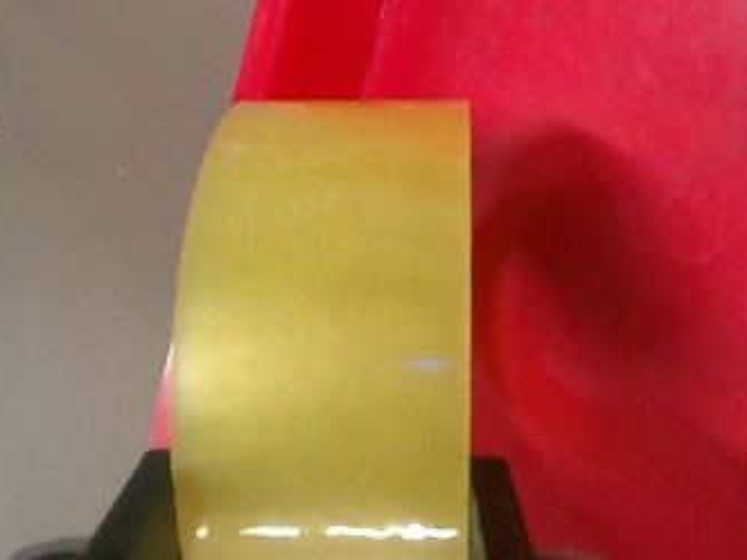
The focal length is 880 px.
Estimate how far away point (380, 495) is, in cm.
13.8
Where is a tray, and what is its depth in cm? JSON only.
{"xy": [745, 91], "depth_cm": 18.2}
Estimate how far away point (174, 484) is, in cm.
14.4
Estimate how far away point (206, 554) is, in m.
0.143
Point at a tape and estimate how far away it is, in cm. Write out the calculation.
Position in the image: (323, 362)
Edges: (168, 368), (470, 367)
Size in the image = √((470 − 168)² + (368 − 367)²) = 302 px
Physical size ≈ 5.0 cm
Depth = focal length × physical size / size in the image = 880 × 5.0 / 302 = 14.6 cm
